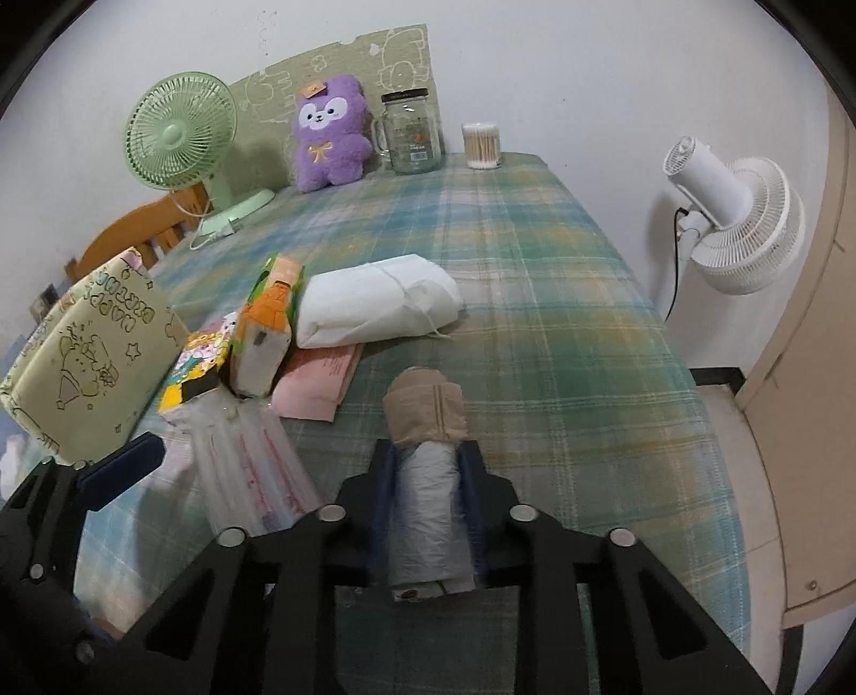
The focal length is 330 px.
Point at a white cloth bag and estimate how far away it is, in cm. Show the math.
Position in the image: (405, 295)
Opposite edges: (298, 310), (458, 289)
Span in the image = sqrt((458 - 298)^2 + (310 - 289)^2) = 161 px
Real span: about 8.4 cm
Distance from the camera = focal length * real span / span in the image = 330 * 8.4 / 161 = 17.2 cm
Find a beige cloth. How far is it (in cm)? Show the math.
Position in the image: (423, 406)
Opposite edges: (384, 409), (462, 403)
Span in the image = sqrt((462 - 384)^2 + (409 - 403)^2) = 78 px
Real span: about 3.2 cm
Distance from the camera = focal length * real span / span in the image = 330 * 3.2 / 78 = 13.5 cm
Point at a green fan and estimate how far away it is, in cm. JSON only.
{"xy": [188, 143], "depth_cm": 32.3}
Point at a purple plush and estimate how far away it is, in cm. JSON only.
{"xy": [334, 148], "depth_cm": 43.0}
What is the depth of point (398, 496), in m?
0.101
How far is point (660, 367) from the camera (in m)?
0.142
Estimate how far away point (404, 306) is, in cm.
16.4
